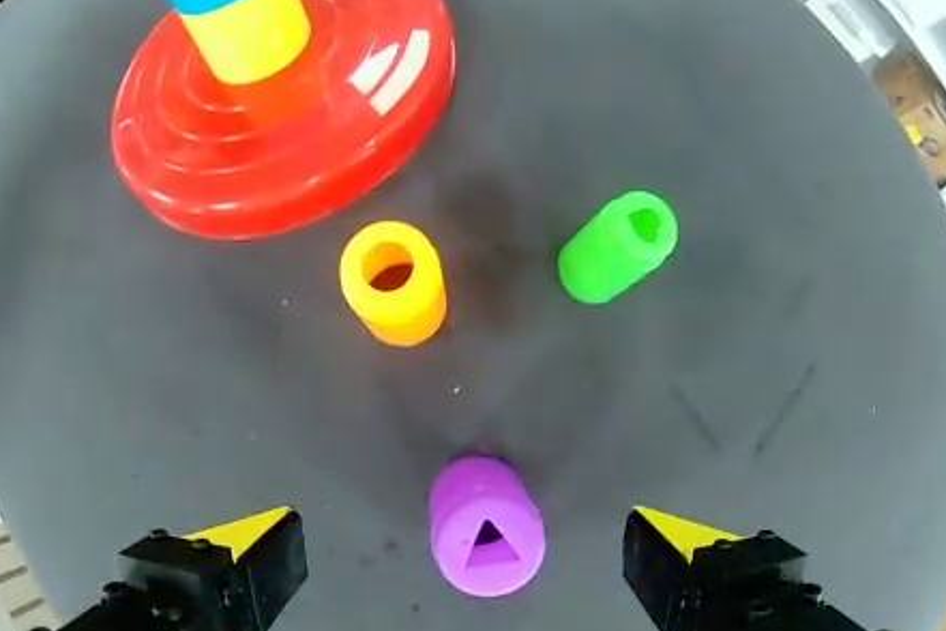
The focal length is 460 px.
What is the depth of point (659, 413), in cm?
17.6
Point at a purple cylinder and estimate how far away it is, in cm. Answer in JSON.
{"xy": [488, 520], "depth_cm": 11.4}
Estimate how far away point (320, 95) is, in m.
0.15
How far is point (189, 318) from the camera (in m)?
0.16
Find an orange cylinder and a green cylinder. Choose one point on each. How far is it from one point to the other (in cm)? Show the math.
Orange cylinder: at (391, 265), depth ≈ 12.8 cm
Green cylinder: at (629, 237), depth ≈ 12.3 cm
Offset across the image ≈ 6.9 cm
Depth offset = 12.8 - 12.3 = 0.5 cm
Distance = sqrt(offset across the image^2 + depth offset^2) = sqrt(6.9^2 + 0.5^2) = 6.9 cm
